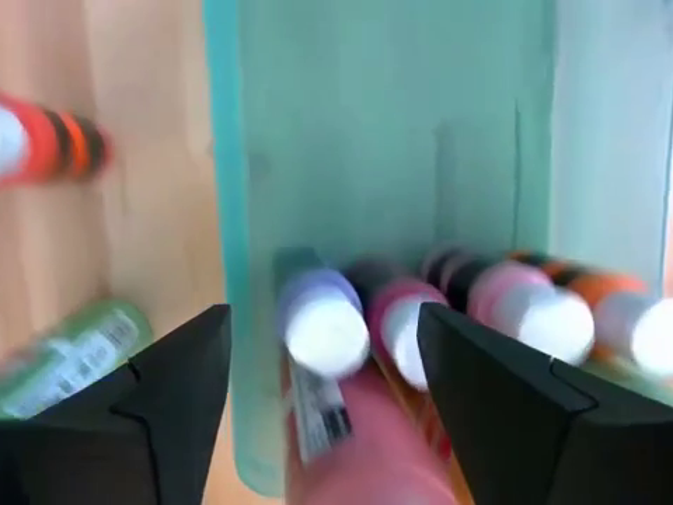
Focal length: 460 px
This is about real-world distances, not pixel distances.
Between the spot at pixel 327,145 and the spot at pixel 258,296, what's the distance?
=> 8.9cm
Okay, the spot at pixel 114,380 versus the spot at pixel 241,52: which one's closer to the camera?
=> The spot at pixel 114,380
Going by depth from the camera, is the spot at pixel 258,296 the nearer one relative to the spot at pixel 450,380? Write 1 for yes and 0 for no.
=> 0
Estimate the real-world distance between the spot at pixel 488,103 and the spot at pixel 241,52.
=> 13.2cm
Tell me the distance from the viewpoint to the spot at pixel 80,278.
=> 23.3cm
